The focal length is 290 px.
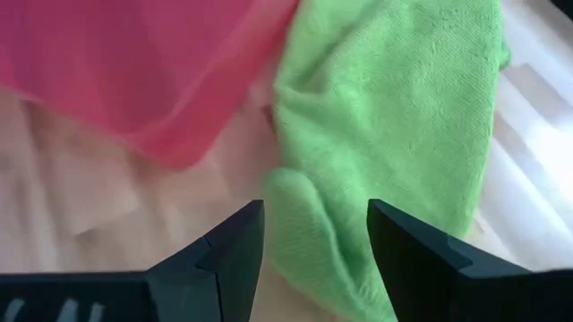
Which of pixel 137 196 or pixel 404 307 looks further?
pixel 137 196

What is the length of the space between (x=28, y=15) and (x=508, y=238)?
1.170ft

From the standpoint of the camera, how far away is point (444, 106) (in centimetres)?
18.7

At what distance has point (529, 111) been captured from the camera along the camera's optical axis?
0.213m

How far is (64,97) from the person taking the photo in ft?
0.604

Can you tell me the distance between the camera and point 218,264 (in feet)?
0.198

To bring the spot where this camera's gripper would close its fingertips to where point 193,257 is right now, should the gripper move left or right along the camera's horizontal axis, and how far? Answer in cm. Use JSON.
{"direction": "left", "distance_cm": 3.2}

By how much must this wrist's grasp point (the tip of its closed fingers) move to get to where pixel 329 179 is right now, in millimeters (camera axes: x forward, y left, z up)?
(46, -10, 9)

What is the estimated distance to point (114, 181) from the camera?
0.548ft

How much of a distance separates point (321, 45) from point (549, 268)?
199 millimetres

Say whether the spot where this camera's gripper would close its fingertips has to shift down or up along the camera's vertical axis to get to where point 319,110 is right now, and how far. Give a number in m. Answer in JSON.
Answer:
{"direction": "up", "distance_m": 0.051}

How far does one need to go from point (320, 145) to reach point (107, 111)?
0.443ft

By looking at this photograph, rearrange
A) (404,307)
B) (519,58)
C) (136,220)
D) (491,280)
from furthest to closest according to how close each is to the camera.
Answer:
1. (519,58)
2. (136,220)
3. (404,307)
4. (491,280)

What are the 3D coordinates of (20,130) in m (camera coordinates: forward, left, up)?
(0.175, 0.164, 0.019)

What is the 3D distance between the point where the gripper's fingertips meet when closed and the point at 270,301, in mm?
71

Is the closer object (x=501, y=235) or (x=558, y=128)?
(x=501, y=235)

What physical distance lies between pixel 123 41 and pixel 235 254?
196mm

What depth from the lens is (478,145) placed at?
175mm

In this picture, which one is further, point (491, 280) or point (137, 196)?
point (137, 196)

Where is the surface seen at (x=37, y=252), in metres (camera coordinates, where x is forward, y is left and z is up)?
(0.149, 0.132, -0.047)

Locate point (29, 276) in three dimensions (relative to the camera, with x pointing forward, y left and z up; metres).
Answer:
(0.035, 0.032, -0.014)

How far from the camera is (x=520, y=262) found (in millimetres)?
168

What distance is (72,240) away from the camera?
153mm

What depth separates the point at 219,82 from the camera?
19.5 centimetres

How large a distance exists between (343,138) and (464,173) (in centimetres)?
7.5

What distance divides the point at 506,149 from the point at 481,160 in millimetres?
44

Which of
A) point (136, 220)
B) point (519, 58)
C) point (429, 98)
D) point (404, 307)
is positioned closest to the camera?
point (404, 307)
